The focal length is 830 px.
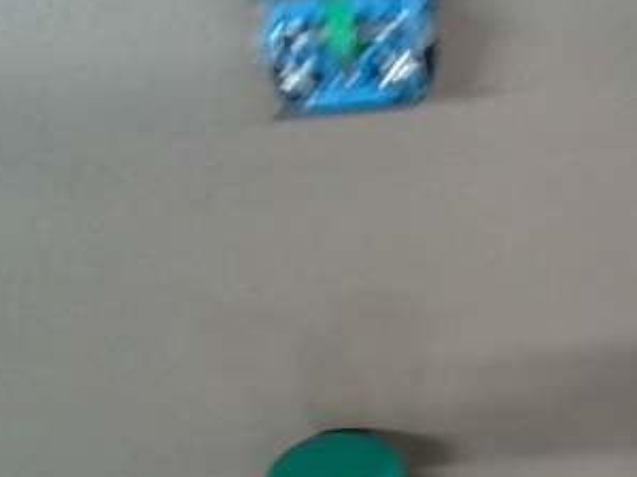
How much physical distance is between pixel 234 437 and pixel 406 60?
0.132 m

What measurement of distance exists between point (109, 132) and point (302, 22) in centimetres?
7.3

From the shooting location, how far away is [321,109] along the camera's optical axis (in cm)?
18.5

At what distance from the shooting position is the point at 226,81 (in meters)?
0.214

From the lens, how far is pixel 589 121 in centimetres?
19.4

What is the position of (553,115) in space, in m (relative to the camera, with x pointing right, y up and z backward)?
(0.057, 0.030, -0.196)

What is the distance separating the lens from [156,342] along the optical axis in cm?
24.7

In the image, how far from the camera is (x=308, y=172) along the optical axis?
217 millimetres

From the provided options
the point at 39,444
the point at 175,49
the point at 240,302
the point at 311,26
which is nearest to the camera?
the point at 311,26

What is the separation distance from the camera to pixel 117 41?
0.713 feet

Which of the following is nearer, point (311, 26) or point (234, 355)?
point (311, 26)

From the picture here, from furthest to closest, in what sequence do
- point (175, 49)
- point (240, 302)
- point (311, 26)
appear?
point (240, 302)
point (175, 49)
point (311, 26)

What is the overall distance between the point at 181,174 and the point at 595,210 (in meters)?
0.108

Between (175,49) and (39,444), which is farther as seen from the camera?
(39,444)

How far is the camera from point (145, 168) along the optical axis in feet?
0.747

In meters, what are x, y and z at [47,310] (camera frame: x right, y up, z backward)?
(-0.077, -0.021, -0.251)

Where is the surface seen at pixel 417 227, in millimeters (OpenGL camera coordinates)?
(26, 3, -215)

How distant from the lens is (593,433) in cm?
22.2

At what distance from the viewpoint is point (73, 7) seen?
0.712ft

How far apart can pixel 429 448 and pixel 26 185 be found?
134mm

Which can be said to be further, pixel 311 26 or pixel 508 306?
pixel 508 306

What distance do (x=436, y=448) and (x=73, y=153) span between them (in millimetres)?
129

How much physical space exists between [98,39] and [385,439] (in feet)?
0.435
